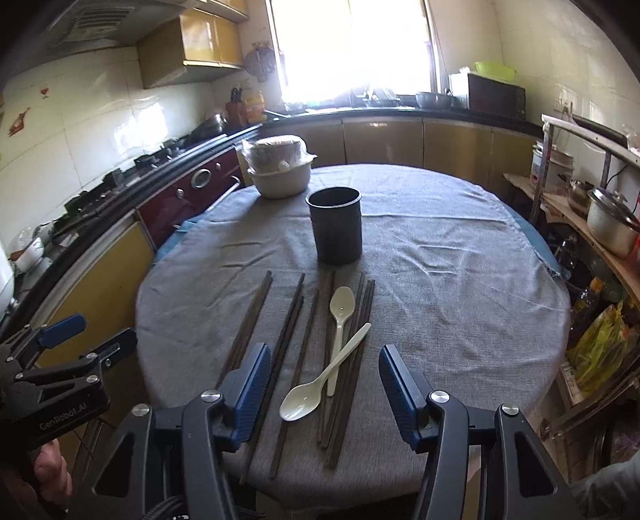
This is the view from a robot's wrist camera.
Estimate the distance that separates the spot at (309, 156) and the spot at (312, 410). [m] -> Approx. 0.626 m.
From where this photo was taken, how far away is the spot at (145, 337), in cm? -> Approx. 32.1 cm.
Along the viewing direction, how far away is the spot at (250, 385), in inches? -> Approx. 3.3 in.
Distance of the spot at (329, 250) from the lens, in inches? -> Approx. 15.0 in.
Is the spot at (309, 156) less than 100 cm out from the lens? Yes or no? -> Yes.
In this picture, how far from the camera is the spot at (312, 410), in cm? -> Approx. 20.9 cm.
